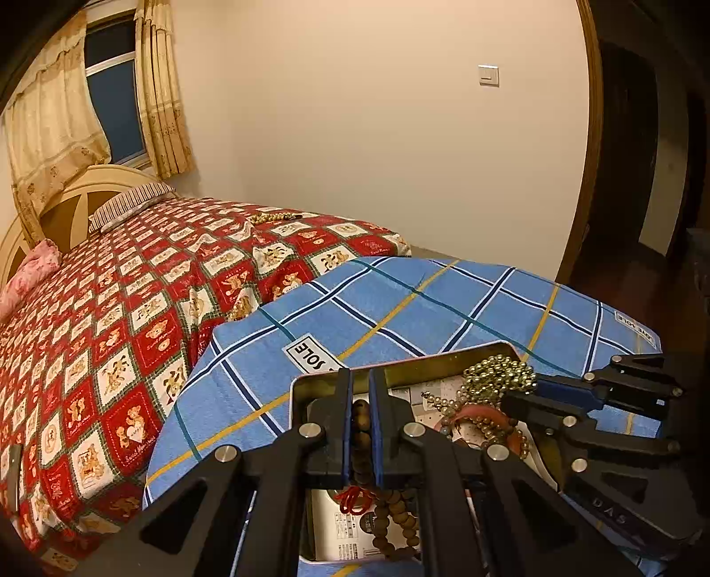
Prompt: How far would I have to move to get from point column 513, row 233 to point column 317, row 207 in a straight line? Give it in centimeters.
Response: Looks like 120.8 centimeters.

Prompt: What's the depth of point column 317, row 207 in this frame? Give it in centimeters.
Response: 170.7 centimeters or so.

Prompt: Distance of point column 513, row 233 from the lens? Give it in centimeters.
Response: Somewhere near 107.0 centimeters.

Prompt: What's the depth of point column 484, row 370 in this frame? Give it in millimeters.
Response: The depth is 147 millimeters.

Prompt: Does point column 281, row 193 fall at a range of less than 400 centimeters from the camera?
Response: yes

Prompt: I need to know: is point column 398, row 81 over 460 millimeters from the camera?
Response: yes

